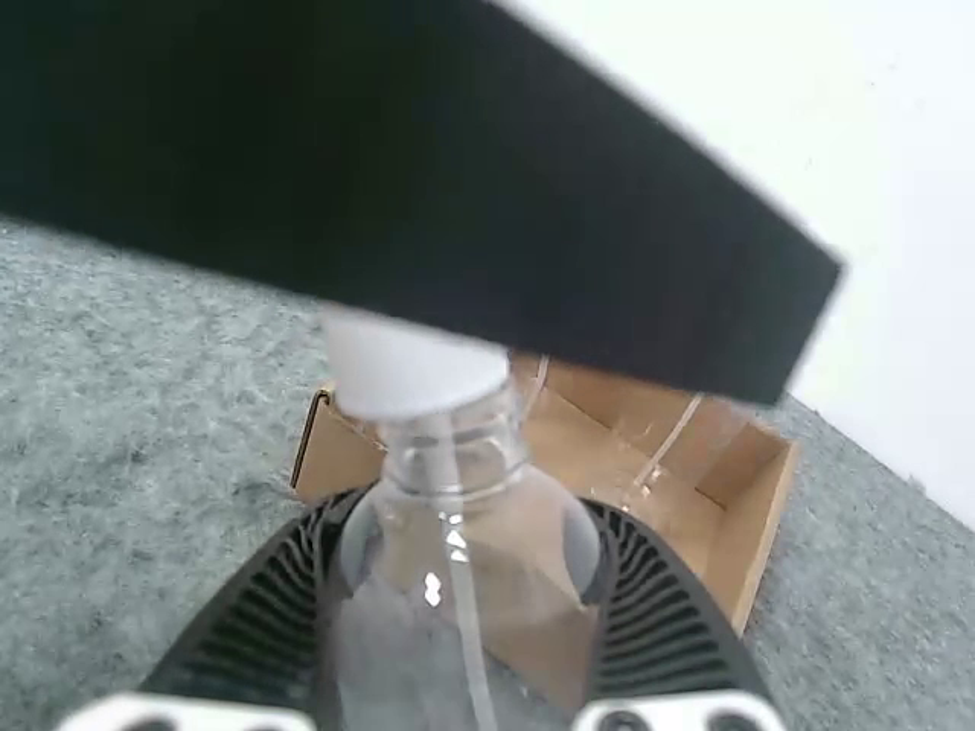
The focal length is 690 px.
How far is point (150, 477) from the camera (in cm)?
24.0
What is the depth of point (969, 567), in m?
0.35
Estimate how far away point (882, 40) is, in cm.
35.9
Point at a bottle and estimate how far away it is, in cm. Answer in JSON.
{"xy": [462, 594], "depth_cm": 9.7}
